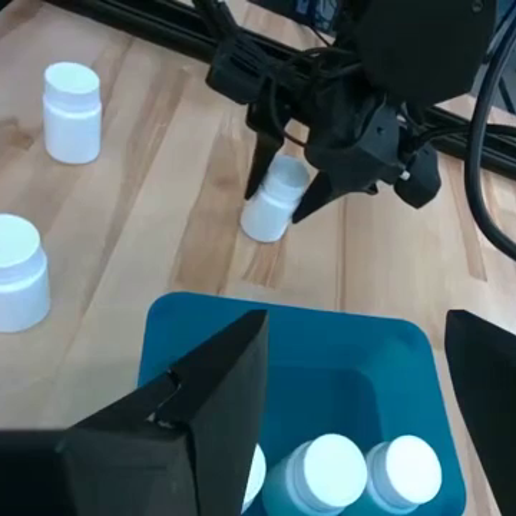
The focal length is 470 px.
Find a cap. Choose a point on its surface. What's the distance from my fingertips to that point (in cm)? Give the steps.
Where the fingertips would meet: pixel (370, 336), depth ≈ 10.9 cm
Cap: pixel (70, 79), depth ≈ 33.9 cm
Ahead = object depth - fingertip depth = 33.9 - 10.9 = 23.0 cm
Right of the fingertips ≈ -19.7 cm
Down from the fingertips ≈ -14.8 cm
Total distance = √(ahead² + right² + down²) = √(23.0² + (-19.7)² + (-14.8)²) = 33.7 cm
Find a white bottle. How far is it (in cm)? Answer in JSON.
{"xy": [316, 482], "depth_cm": 23.1}
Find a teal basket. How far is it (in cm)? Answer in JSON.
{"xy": [350, 374], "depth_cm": 35.9}
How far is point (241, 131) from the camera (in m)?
0.482
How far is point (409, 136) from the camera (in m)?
0.284
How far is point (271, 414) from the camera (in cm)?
31.6
